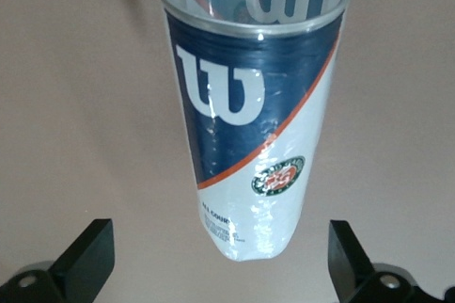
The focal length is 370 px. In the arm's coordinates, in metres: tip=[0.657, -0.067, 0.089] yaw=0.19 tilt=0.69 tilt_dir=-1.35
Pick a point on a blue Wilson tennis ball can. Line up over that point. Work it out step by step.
Blue Wilson tennis ball can: pixel (255, 0)
Going straight down, the gripper lands at: (222, 189)
Offset right in the image ≈ 0.019 m
Offset up in the image ≈ 0.078 m
Image right, in the arm's axes = (cos(yaw), sin(yaw)) = (cos(0.19), sin(0.19)) = (0.982, 0.189)
Image up, in the arm's axes = (-sin(yaw), cos(yaw)) = (-0.189, 0.982)
Move = offset right · image right + offset up · image up = 0.019 · (0.982, 0.189) + 0.078 · (-0.189, 0.982) = (0.004, 0.080) m
Target = tip + move = (0.657, -0.067) + (0.004, 0.080) = (0.661, 0.013) m
Distance to move = √(0.004² + 0.080²) = 0.080 m
Lined up before moving (within 0.02 m)? 0.080 ≥ 0.02, so no
